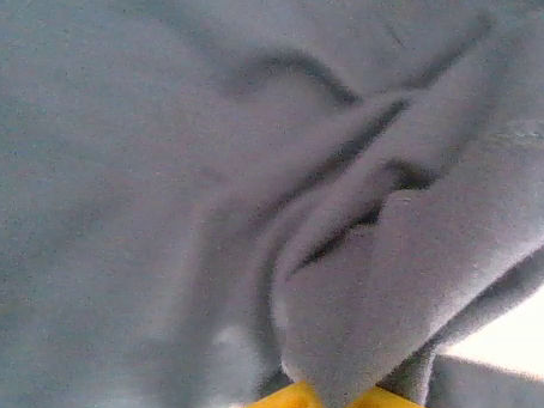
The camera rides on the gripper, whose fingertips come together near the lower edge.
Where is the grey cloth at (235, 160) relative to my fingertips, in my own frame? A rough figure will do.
Left 4 centimetres, up 2 centimetres and forward 10 centimetres
